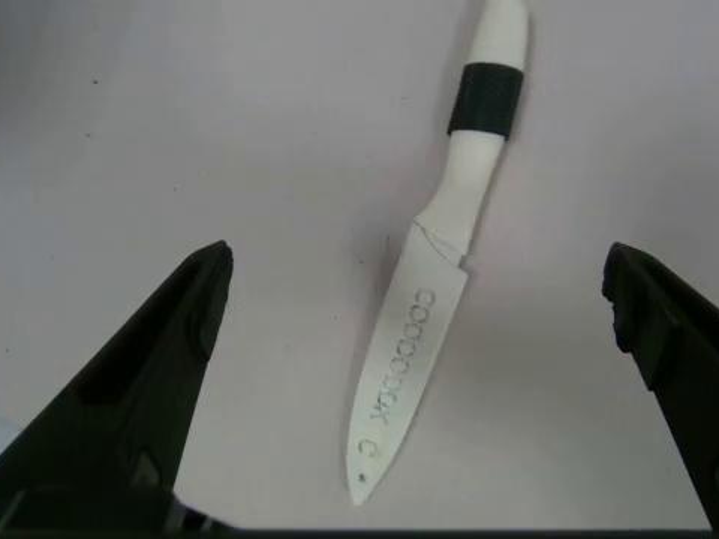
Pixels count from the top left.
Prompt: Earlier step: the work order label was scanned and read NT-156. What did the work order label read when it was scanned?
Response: NT-156

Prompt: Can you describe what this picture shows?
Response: A white knife with a dark band on its handle and lettering on its blade lies on a pale, speckled surface between two dark gripper fingers.

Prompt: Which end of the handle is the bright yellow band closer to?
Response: The band around the handle is dark, nearly black, not bright yellow.

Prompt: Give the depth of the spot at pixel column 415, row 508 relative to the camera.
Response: 18.0 cm

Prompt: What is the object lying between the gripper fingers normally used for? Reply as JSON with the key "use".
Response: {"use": "cutting food"}

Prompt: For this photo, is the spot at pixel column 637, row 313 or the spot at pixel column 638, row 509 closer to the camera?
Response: the spot at pixel column 637, row 313

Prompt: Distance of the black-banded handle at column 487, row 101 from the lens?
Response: 15.9 cm

